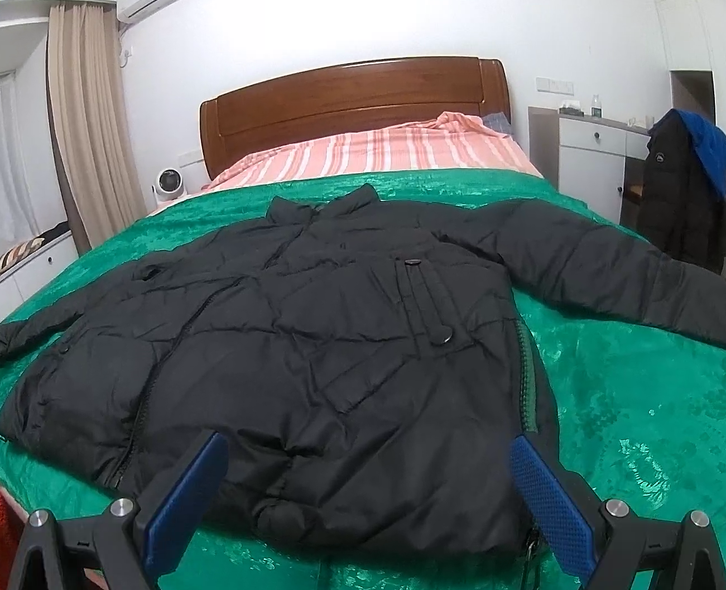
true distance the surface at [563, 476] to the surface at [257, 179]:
160.8 cm
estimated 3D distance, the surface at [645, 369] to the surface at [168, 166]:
273.9 cm
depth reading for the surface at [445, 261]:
31.8 cm
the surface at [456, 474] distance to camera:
12.8 cm
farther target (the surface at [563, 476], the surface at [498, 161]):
the surface at [498, 161]
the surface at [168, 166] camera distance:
212.7 cm
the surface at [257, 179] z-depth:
147.0 cm
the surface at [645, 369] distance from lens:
20.3 cm
